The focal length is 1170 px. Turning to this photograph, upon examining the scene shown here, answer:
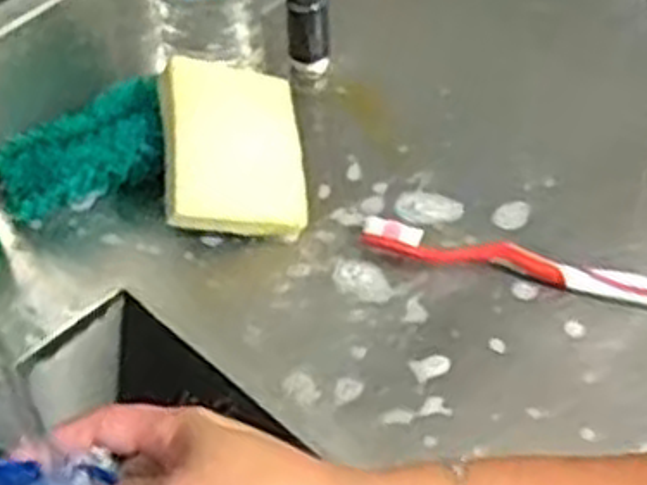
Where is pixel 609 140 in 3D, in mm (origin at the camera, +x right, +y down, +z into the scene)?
(187, -66, 778)

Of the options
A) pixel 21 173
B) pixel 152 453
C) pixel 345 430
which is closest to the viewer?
pixel 152 453

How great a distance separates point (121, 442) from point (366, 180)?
293 millimetres

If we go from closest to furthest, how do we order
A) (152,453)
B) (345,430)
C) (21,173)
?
(152,453) < (345,430) < (21,173)

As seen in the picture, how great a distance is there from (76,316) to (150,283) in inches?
1.76

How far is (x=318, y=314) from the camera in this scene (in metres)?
0.641

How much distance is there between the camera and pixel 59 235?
68.5 cm

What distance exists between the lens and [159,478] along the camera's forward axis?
43.3 centimetres

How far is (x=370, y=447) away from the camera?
589mm

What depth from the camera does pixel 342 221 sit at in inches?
26.80

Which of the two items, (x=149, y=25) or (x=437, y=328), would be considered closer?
(x=437, y=328)

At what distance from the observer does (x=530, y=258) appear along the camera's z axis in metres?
0.643

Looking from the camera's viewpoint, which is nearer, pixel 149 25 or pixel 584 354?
pixel 584 354

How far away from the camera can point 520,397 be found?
59.8 centimetres

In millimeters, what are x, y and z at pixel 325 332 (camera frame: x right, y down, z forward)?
(1, 48, 632)

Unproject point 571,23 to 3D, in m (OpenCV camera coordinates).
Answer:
(0.172, -0.152, 0.829)

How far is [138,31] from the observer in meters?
0.730

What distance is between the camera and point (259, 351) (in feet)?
2.051

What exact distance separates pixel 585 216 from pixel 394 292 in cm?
12.7

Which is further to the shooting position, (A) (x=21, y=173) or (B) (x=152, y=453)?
(A) (x=21, y=173)

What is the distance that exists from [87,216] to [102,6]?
128mm

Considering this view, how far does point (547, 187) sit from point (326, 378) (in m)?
0.189

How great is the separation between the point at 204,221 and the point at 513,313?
175 millimetres
